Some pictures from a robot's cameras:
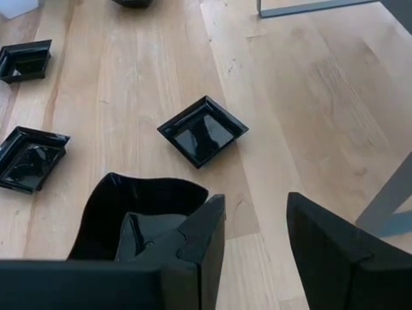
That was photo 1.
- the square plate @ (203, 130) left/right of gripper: left
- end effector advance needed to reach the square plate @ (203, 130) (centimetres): 17.0
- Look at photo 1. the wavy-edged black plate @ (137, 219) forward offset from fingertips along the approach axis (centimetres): 10.0
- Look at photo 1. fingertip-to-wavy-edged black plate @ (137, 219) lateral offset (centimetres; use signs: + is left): 8.5
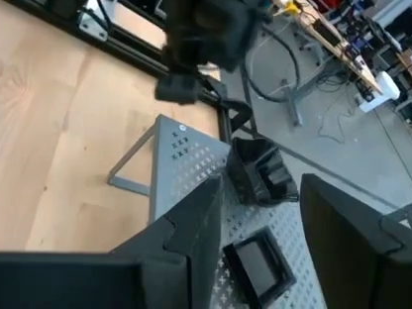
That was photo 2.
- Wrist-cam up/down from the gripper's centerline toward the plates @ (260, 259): down
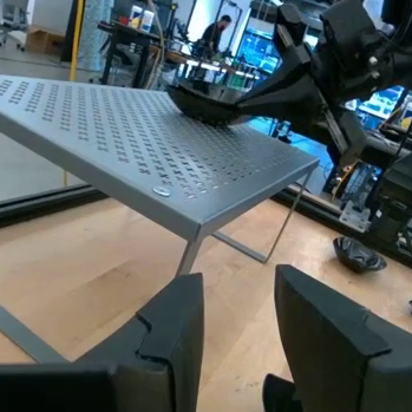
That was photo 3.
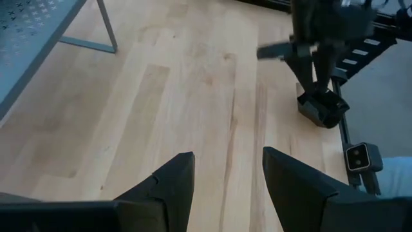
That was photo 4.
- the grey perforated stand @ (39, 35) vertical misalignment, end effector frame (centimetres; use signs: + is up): 6.4
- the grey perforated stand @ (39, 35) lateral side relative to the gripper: left
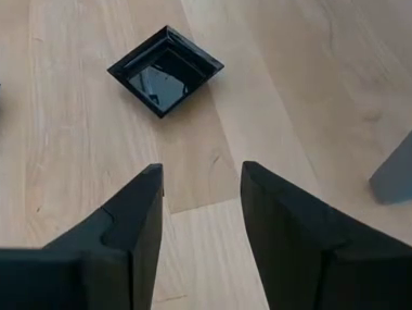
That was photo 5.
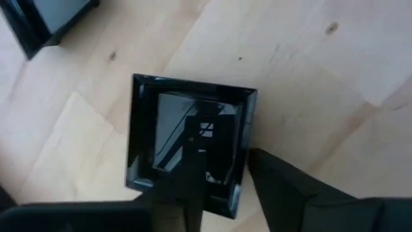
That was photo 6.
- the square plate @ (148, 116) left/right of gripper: left
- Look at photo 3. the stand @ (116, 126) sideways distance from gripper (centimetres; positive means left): 7.2
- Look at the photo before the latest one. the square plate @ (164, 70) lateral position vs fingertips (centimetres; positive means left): 1.2
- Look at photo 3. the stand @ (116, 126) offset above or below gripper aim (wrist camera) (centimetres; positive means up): 1.9
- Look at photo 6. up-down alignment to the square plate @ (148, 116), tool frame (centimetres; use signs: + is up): 2.3
